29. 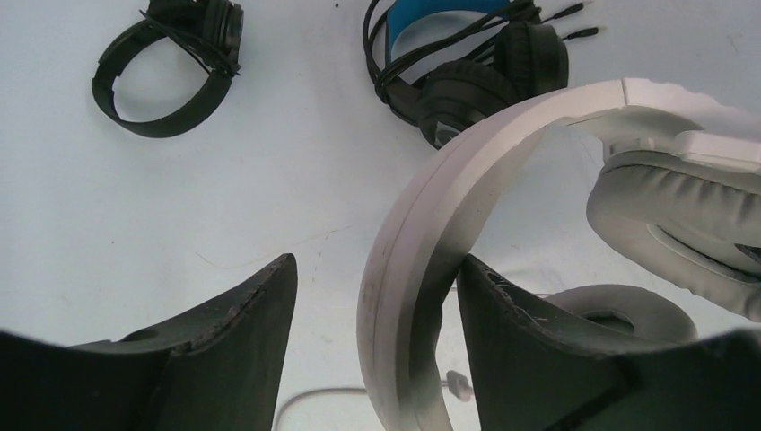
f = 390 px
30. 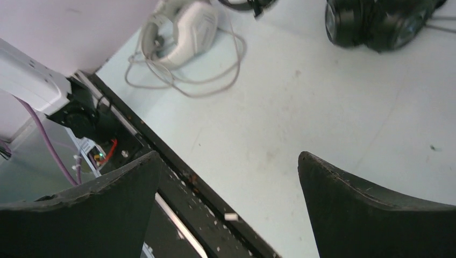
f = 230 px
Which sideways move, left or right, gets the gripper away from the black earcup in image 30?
left

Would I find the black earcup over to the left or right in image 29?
right

